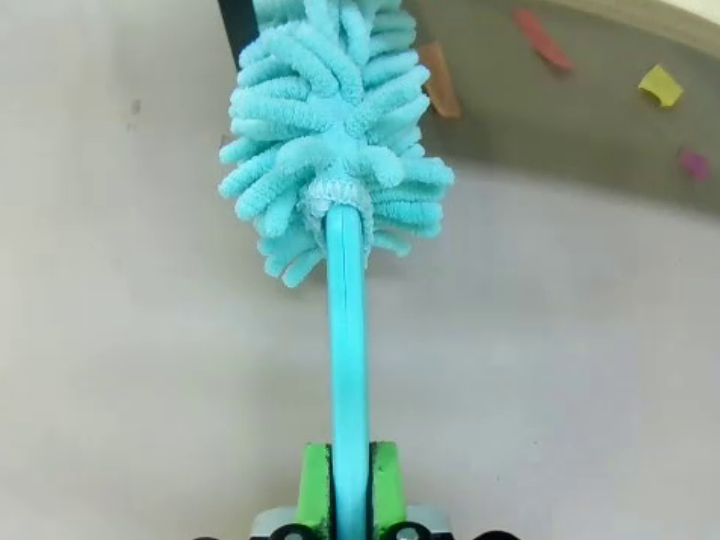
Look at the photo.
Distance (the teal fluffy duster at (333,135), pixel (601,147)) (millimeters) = 221
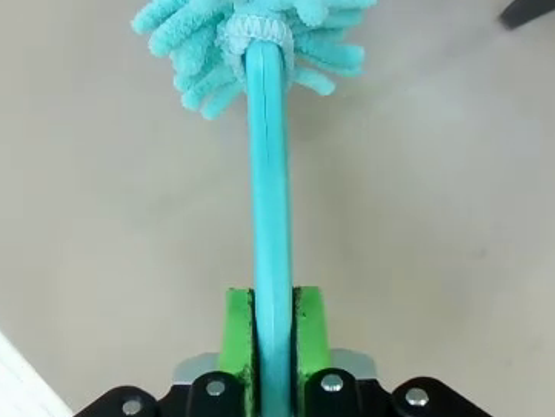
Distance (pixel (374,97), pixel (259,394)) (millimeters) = 223
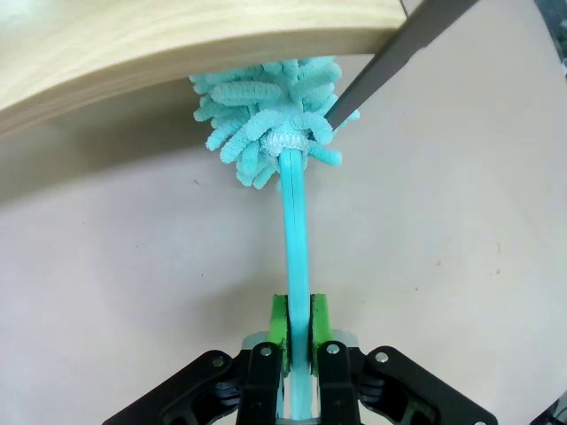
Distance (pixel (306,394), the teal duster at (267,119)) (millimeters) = 121
